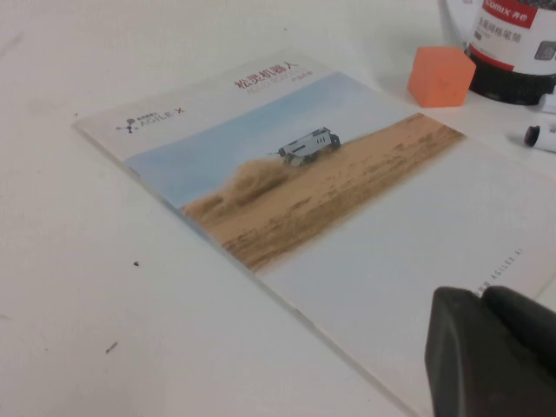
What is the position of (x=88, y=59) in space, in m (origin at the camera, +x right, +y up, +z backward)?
(-0.150, 0.127, -0.432)

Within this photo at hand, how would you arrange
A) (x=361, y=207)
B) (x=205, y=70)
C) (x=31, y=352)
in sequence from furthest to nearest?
(x=205, y=70), (x=361, y=207), (x=31, y=352)

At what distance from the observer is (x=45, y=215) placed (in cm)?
28.5

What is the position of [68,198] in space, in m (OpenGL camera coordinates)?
(-0.114, 0.009, -0.297)

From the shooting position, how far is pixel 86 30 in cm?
47.4

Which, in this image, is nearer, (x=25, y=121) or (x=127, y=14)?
(x=25, y=121)

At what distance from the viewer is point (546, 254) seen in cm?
28.1

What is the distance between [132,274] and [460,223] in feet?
0.589

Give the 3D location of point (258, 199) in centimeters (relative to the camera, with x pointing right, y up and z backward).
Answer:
(-0.8, 0.9, -30.4)

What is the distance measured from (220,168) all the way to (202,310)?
0.367 feet

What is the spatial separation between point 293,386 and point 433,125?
0.774ft

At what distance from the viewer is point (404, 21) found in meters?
0.531

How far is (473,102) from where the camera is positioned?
1.328 feet

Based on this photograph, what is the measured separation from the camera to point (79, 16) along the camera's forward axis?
49.8 cm

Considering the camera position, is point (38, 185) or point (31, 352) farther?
point (38, 185)

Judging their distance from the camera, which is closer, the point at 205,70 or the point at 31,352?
the point at 31,352

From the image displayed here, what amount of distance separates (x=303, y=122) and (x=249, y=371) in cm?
20.4

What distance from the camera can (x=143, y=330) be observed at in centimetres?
23.0

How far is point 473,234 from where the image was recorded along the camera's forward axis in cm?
29.0

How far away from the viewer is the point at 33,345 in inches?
8.74

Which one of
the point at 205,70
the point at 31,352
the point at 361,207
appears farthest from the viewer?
the point at 205,70

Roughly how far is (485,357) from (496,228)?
0.764 feet

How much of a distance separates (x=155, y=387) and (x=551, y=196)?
254 millimetres
